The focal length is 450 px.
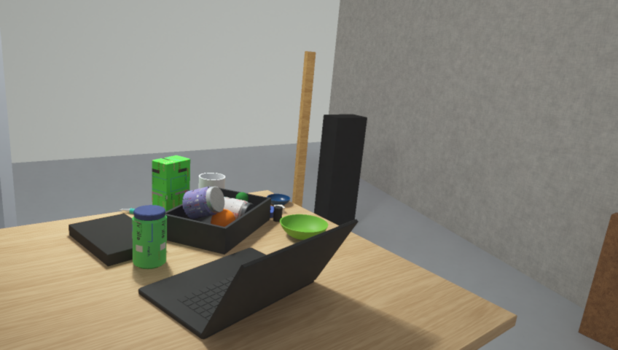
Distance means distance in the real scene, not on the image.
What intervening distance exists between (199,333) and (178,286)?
180 millimetres

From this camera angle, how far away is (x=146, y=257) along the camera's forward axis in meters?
1.07

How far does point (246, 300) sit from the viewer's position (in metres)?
0.85

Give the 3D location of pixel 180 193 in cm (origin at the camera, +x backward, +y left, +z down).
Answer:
(-144.1, 41.2, 6.0)

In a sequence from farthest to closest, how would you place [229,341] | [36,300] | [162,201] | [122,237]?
1. [162,201]
2. [122,237]
3. [36,300]
4. [229,341]

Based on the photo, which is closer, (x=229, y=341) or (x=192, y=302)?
(x=229, y=341)

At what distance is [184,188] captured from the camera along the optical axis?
1453 mm

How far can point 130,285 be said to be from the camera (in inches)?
39.72

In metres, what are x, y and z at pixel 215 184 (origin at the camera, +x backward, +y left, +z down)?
(-1.514, 0.315, 0.033)

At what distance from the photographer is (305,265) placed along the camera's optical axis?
3.128ft

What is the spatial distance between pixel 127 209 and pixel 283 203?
0.52 metres

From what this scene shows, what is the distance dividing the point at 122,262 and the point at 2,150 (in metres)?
1.79

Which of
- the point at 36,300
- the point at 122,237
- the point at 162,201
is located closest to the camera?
the point at 36,300

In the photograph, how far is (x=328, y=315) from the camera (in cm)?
96.4

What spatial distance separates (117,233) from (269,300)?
1.625 ft

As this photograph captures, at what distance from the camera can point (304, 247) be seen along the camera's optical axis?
0.86m

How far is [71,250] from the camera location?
1.14 metres

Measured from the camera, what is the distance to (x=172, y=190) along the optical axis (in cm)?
140.7

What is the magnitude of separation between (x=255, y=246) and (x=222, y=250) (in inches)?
4.07

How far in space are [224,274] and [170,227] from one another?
261mm

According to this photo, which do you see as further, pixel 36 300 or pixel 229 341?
pixel 36 300

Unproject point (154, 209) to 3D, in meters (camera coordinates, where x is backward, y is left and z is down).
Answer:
(-1.085, 0.374, 0.084)

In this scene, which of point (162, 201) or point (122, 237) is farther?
point (162, 201)
